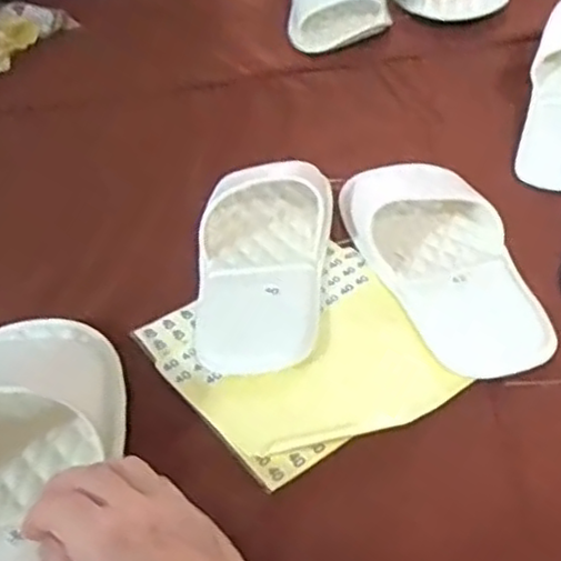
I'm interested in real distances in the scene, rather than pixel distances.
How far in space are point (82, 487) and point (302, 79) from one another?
0.52 meters

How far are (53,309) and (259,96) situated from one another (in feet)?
0.98

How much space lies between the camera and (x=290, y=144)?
26.29 inches

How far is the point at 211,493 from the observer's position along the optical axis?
1.403 feet

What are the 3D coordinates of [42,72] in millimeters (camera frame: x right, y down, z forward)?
(-260, -229, 899)

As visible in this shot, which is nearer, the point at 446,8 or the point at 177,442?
the point at 177,442

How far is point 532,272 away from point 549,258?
19mm

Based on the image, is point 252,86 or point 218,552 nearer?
point 218,552

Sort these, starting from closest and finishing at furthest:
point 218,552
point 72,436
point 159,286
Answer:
point 218,552 < point 72,436 < point 159,286

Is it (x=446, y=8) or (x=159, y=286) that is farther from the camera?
(x=446, y=8)

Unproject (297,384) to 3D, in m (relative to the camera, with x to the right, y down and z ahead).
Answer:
(0.011, 0.065, 0.475)

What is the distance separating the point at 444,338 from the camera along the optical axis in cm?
47.2

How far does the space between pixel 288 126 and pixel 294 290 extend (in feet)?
0.74

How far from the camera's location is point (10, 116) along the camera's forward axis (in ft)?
2.69

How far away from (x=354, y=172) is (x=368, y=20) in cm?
28.4

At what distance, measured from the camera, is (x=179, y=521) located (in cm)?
36.2

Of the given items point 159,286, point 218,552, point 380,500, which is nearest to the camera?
point 218,552

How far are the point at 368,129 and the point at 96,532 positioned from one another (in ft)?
1.47

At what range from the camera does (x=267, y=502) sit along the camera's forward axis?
422 mm

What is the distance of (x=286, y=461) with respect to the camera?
427 mm

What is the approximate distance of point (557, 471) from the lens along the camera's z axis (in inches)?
15.64

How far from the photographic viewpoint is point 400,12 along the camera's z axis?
2.804 ft

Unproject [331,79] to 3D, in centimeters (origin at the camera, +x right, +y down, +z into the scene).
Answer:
(5.3, -19.9, 77.8)
